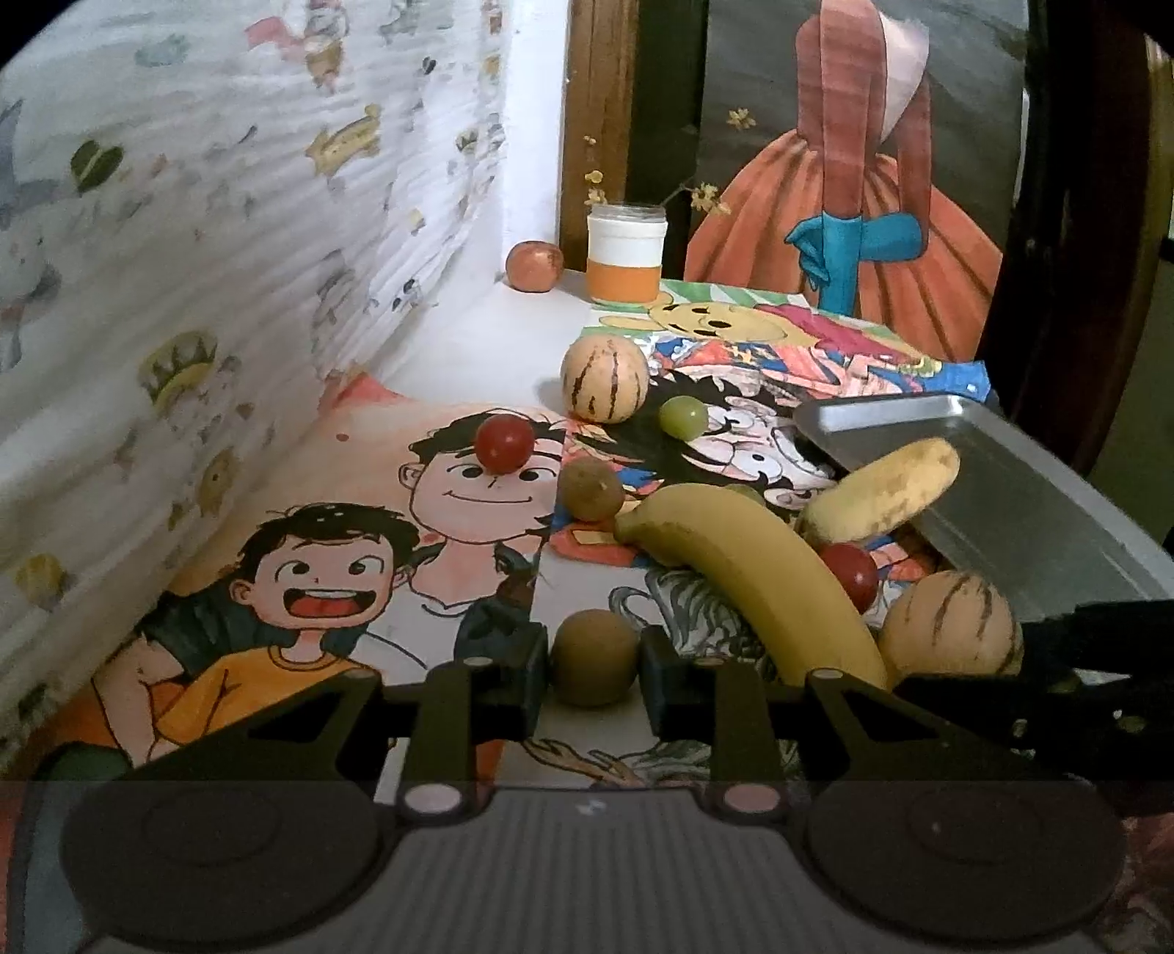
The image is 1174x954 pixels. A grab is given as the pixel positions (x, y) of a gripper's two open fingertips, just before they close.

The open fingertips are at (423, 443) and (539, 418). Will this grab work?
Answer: No

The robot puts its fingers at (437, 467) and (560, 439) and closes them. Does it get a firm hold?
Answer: Yes

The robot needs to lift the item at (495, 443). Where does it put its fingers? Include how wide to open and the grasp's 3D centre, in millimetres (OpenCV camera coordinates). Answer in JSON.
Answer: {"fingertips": [[454, 473], [550, 443]], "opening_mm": 54, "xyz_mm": [-43, -26, 263]}

